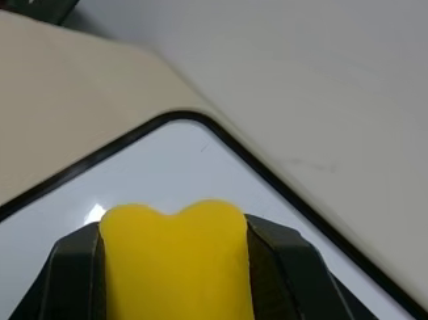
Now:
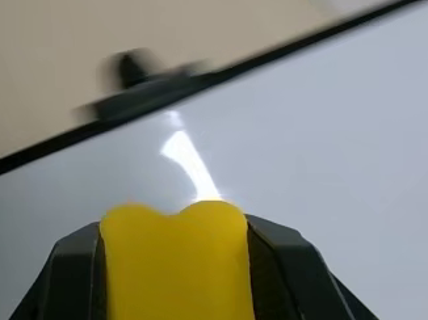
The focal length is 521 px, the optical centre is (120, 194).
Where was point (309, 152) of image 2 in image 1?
hidden
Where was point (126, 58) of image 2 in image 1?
out of view
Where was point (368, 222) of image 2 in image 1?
out of view
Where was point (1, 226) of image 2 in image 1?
out of view
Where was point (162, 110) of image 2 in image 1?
out of view
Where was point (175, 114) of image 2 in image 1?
out of view
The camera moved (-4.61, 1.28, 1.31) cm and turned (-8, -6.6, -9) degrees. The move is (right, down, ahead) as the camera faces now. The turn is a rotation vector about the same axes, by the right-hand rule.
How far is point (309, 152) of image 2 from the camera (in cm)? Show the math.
Same point in image 1: hidden, so can't triangulate
Estimated depth ≈ 11.7 cm
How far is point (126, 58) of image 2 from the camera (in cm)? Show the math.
Same point in image 1: out of view, so can't triangulate
Estimated depth ≈ 13.3 cm
